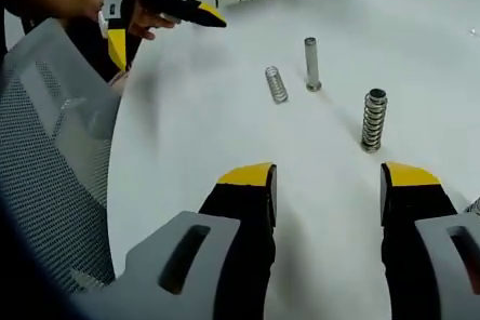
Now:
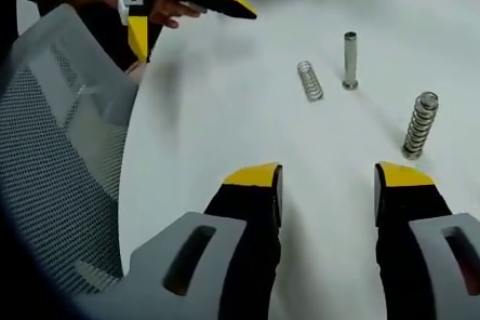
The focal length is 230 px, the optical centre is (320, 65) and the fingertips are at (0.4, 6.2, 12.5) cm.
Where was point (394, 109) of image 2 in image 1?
[353, 108]
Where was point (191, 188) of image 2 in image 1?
[173, 194]
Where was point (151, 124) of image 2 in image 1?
[134, 132]
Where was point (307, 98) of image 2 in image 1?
[274, 101]
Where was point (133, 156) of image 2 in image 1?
[119, 163]
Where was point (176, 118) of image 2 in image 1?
[156, 126]
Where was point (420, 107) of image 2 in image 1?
[369, 103]
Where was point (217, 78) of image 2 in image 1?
[193, 86]
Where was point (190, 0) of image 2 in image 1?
[165, 12]
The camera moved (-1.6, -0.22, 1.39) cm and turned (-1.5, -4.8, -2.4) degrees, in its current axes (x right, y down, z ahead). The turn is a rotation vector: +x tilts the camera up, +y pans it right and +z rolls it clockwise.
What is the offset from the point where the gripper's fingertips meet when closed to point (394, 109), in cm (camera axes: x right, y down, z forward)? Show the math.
Match in image 1: (353, 108)
Lens distortion: too large to triangulate
Depth by eye ≈ 20.0 cm
Right of the camera ≈ 6.7 cm
Down from the camera ≈ 4.0 cm
Offset = (right, down, depth) - fingertips = (6.7, 4.0, 20.0) - (0.4, 6.2, 12.5) = (6.3, -2.2, 7.5) cm
If I closed now, would that point be between the fingertips? no
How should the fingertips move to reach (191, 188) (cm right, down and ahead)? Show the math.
Match in image 1: (173, 194)
Lens distortion: too large to triangulate
Depth by eye ≈ 13.7 cm
Right of the camera ≈ -9.8 cm
Down from the camera ≈ 9.4 cm
Offset = (right, down, depth) - fingertips = (-9.8, 9.4, 13.7) - (0.4, 6.2, 12.5) = (-10.2, 3.2, 1.2) cm
If I closed now, would that point be between the fingertips? no
